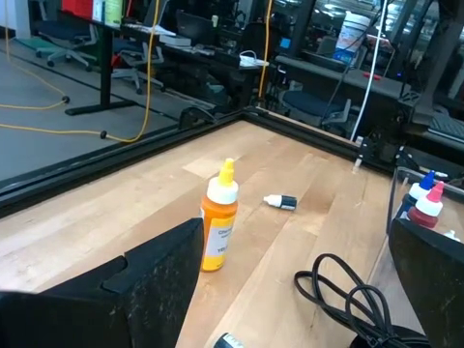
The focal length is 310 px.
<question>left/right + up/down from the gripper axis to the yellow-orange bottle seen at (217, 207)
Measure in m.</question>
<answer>Left 0.051 m, then down 0.070 m</answer>
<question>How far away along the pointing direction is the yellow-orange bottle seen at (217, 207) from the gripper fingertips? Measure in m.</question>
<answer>About 0.169 m</answer>
